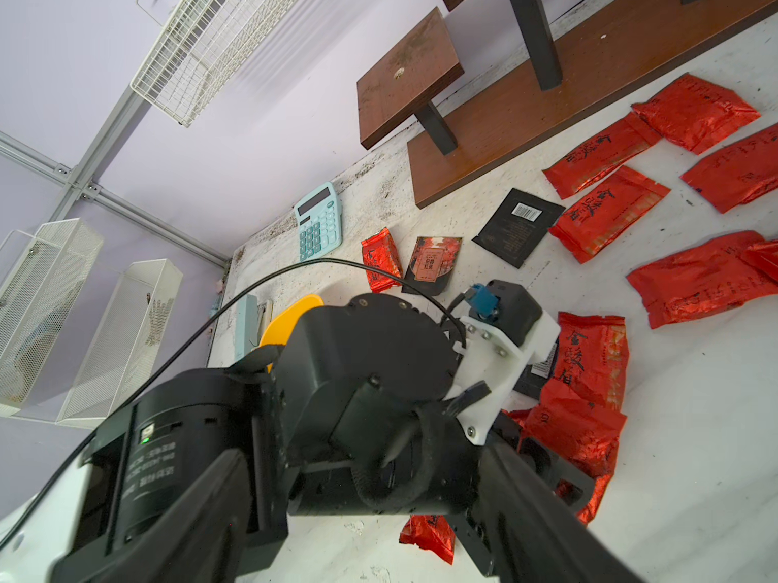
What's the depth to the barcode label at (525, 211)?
44.1 centimetres
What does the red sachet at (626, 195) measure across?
5.2 centimetres
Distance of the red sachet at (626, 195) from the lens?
36.3 centimetres
